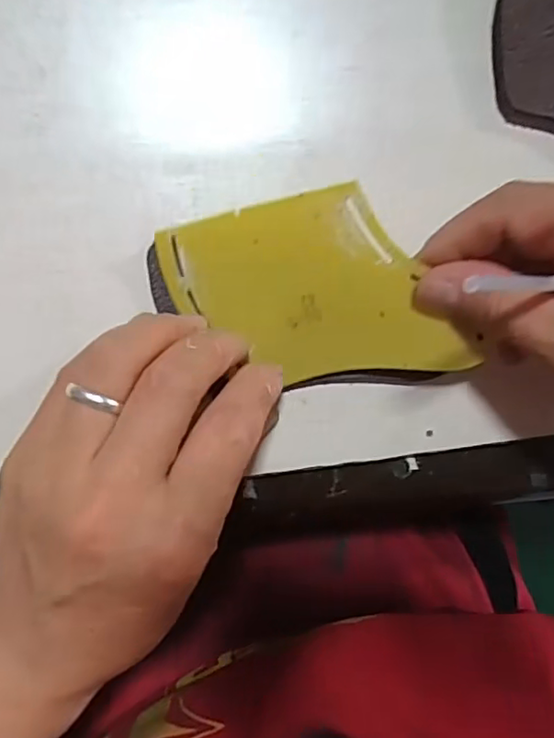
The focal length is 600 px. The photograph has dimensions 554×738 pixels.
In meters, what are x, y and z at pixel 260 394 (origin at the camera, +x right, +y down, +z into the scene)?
(-0.006, 0.009, 0.205)

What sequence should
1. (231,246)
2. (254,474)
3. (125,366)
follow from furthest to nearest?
(254,474) → (231,246) → (125,366)

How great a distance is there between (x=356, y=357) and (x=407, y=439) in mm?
46

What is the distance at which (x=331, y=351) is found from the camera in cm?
23.8

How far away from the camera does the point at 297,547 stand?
324mm

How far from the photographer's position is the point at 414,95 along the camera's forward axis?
0.828 ft

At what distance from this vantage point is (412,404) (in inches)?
9.99

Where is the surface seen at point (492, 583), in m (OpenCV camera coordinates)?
(0.132, 0.131, 0.366)

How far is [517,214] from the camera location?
0.191 m

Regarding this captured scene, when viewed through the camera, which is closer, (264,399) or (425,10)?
(264,399)

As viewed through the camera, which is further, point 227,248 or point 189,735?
point 227,248

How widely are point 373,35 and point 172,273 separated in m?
0.128

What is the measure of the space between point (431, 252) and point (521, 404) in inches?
3.74

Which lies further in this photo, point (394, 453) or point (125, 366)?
point (394, 453)

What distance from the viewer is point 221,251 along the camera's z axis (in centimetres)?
22.7

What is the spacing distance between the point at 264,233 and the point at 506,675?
0.560 feet

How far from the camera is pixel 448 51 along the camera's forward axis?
24.7cm

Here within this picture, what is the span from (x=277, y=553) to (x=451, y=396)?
13.1cm

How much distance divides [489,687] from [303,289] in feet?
0.484

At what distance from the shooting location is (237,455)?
0.191 metres

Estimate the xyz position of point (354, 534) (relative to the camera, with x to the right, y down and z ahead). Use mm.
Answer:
(43, 93, 336)

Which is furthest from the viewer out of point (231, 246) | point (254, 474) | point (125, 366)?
point (254, 474)

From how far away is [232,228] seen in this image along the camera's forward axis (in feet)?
0.736
